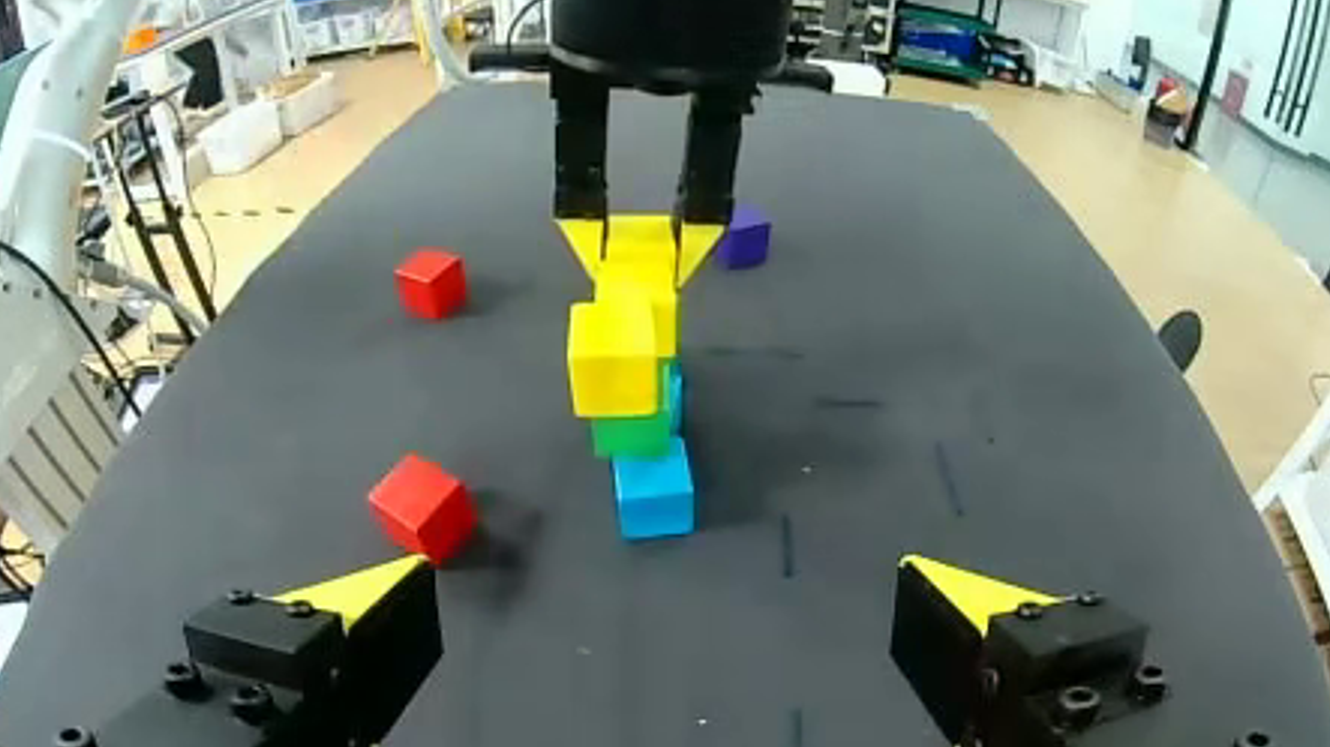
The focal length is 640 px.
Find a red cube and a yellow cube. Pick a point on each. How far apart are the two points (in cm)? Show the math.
Red cube: at (418, 502), depth ≈ 22.9 cm
Yellow cube: at (613, 334), depth ≈ 21.8 cm
Offset across the image ≈ 10.4 cm
Depth offset = 22.9 − 21.8 = 1.1 cm
Straight-line distance = √(offset across the image² + depth offset²) = √(10.4² + 1.1²) = 10.5 cm
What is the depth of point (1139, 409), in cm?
32.0
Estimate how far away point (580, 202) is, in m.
0.250
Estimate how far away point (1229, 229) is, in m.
2.391
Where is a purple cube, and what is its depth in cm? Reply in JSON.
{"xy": [746, 244], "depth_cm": 40.6}
